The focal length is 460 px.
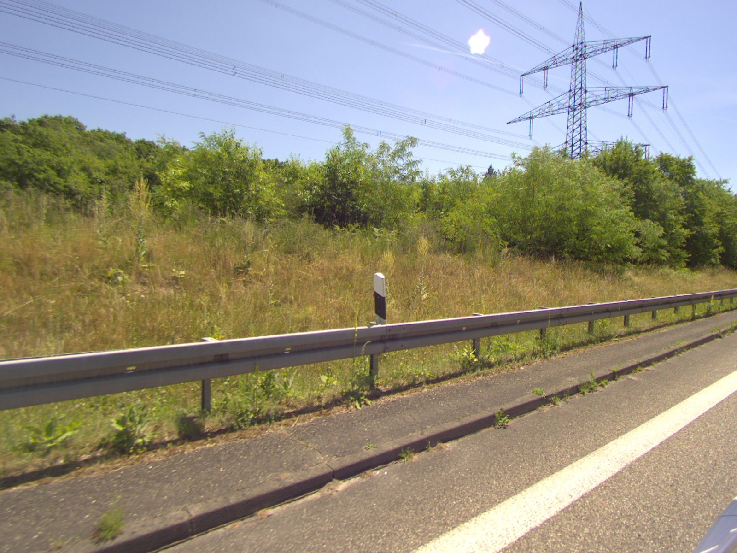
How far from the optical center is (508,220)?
74.2ft

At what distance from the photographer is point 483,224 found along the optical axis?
737 inches

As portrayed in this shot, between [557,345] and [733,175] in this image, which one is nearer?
[557,345]

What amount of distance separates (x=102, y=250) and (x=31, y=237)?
1237 mm

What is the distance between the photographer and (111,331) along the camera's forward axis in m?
6.29

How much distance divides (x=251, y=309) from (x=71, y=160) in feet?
154

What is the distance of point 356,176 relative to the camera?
17154mm

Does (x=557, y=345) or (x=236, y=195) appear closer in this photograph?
(x=557, y=345)

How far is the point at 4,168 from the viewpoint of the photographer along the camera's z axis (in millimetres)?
43123

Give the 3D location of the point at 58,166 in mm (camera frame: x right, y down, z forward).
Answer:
(-29624, -10180, 44598)

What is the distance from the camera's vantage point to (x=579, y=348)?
7.70m

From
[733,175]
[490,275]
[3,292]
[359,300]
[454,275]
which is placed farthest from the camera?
[733,175]

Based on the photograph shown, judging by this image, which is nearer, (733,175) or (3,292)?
(3,292)

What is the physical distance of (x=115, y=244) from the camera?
879 cm

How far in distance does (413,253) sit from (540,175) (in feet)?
31.9

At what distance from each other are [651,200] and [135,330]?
35.3 meters

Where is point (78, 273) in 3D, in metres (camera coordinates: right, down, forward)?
(-4.43, -0.05, 7.14)

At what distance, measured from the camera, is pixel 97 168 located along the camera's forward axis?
50008mm

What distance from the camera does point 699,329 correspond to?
419 inches

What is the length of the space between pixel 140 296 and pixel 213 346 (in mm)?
1703

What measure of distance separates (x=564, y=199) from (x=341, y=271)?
12580mm

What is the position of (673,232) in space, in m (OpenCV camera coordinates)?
(22.52, -3.09, 33.04)

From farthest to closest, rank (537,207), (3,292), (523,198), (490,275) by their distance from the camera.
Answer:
(523,198)
(537,207)
(490,275)
(3,292)
